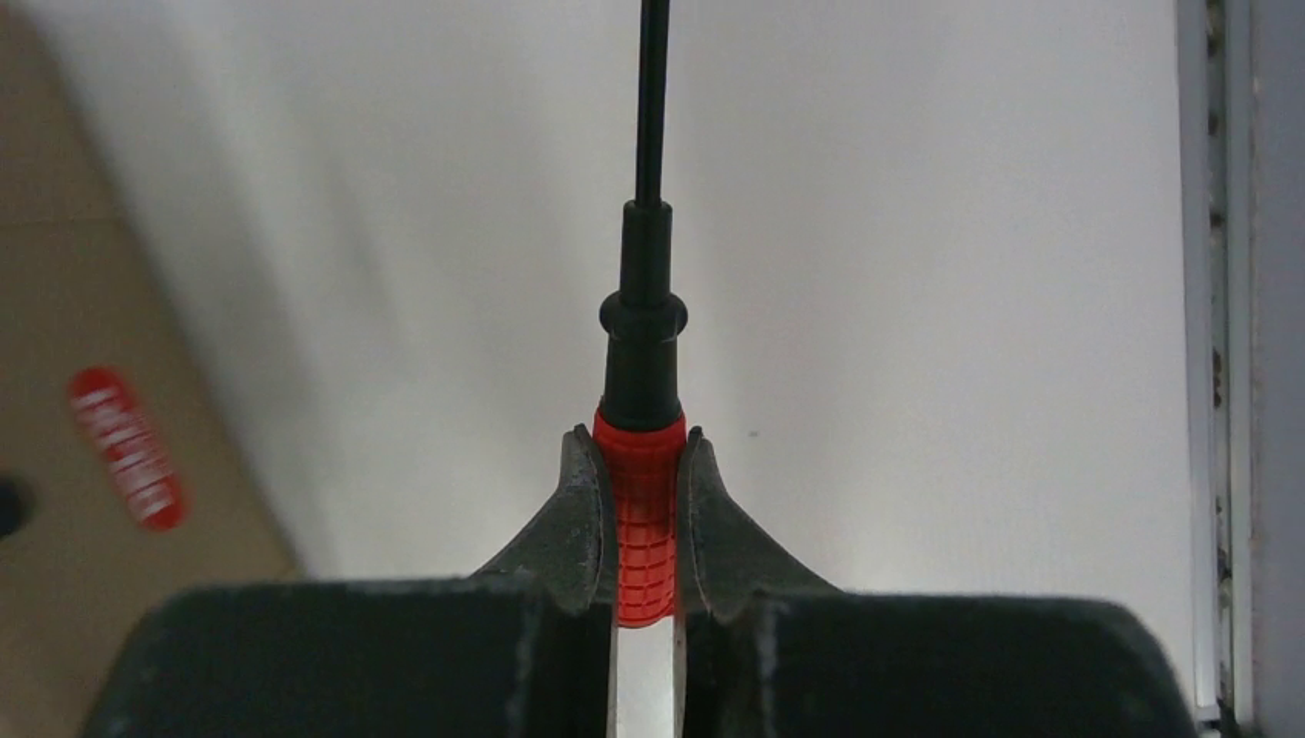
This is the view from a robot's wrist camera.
the thin black shaft at (654, 29) depth (from camera): 10.9 centimetres
the red sticker at (102, 398) observed depth: 28.6 centimetres
the red sticker at (102, 398) length estimate: 7.9 centimetres
